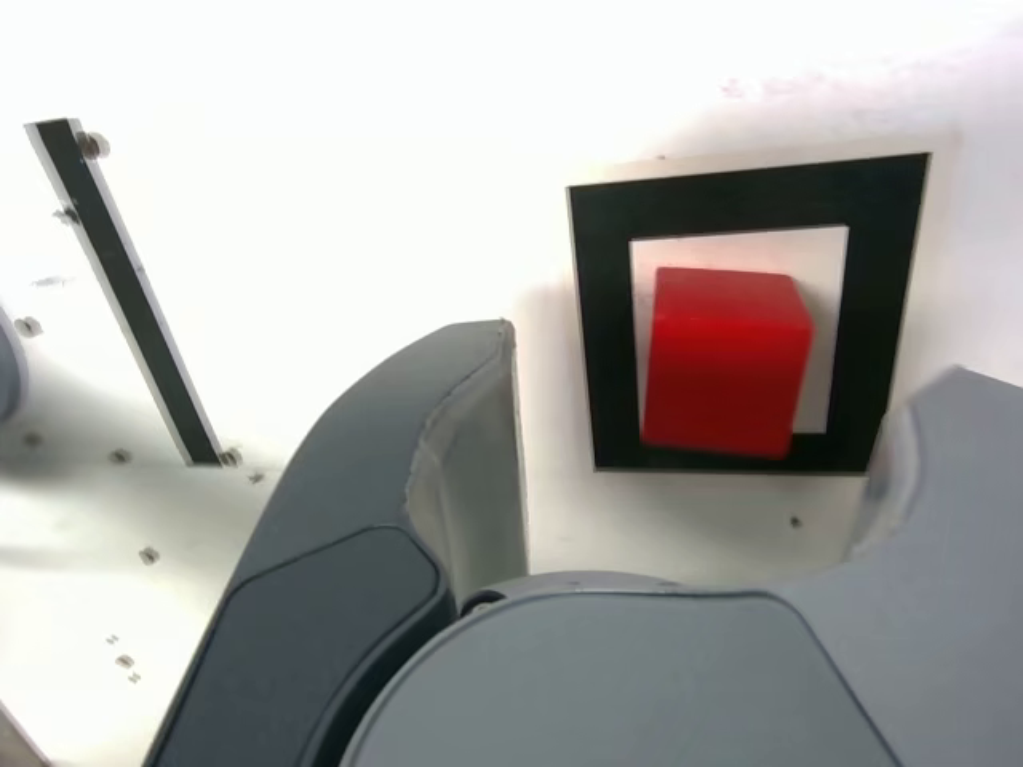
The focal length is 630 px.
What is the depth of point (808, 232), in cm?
17.9
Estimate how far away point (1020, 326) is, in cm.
17.9
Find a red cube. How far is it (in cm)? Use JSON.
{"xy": [732, 331], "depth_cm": 15.7}
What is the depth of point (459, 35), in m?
0.176
